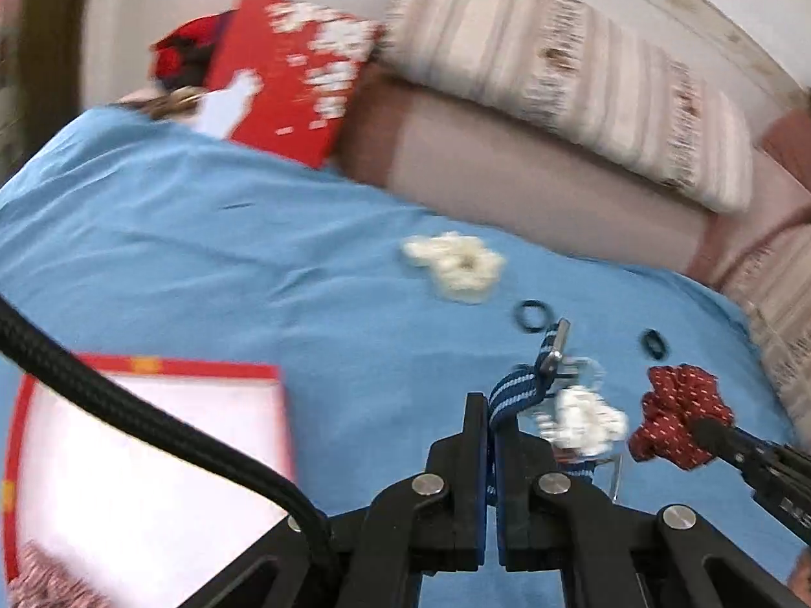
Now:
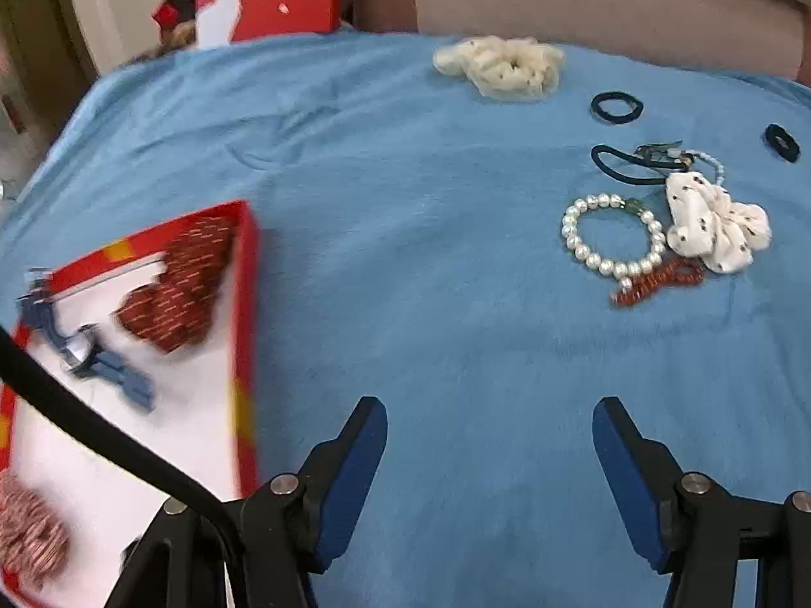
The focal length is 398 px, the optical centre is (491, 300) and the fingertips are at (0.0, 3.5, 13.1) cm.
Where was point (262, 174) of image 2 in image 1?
[269, 332]
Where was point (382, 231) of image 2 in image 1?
[369, 415]
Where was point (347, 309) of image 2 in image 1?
[351, 471]
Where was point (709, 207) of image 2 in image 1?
[583, 416]
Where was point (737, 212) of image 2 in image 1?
[604, 415]
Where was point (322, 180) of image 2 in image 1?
[320, 354]
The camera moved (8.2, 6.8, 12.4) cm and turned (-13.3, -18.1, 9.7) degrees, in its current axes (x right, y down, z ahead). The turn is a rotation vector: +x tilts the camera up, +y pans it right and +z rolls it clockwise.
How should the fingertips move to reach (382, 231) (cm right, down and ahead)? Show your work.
In image 1: (369, 415)
Lens distortion: small
With the camera's turn undone = (369, 415) rotated by (13.3, 18.1, -9.7) degrees = (512, 324)
Parallax in x = 512 − 382 = 130 px
Pixels from centre = 512 − 491 = 21 px
Depth = (focal length × move right − pixels from centre × move ahead) / parallax = (398 × 8.2 − 21 × 12.4) / 130 = (3263.6 − 260.4) / 130 = 3003.2 / 130 = 23.1 cm
Right of the camera ≈ -6.6 cm
Down from the camera ≈ -4.2 cm
Offset = (right, down, depth) − fingertips = (-6.6, -4.2, 23.1) − (0.0, 3.5, 13.1) = (-6.6, -7.7, 10.0) cm
If I closed now, would that point be between the fingertips? no
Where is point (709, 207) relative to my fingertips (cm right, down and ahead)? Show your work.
In image 1: (583, 416)
Lens distortion: too large to triangulate
Depth ≈ 23.3 cm
Right of the camera ≈ 14.6 cm
Down from the camera ≈ -6.2 cm
Offset = (right, down, depth) − fingertips = (14.6, -6.2, 23.3) − (0.0, 3.5, 13.1) = (14.6, -9.7, 10.2) cm
If I closed now, would that point be between the fingertips? no
